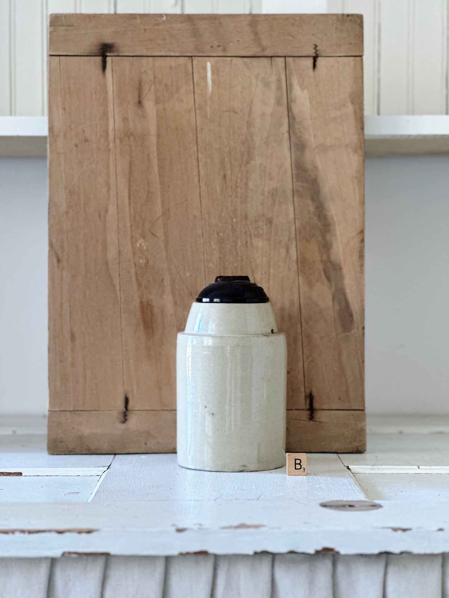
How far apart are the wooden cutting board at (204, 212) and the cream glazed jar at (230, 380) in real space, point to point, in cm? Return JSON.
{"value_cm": 18.7}

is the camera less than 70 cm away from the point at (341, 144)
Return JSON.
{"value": false}

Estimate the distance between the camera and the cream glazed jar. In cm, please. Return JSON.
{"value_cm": 84.9}

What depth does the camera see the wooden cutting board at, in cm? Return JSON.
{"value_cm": 94.3}

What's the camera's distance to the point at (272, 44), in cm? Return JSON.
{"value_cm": 94.3}

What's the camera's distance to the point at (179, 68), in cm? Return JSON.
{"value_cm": 94.3}

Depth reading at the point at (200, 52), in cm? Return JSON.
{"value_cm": 94.2}

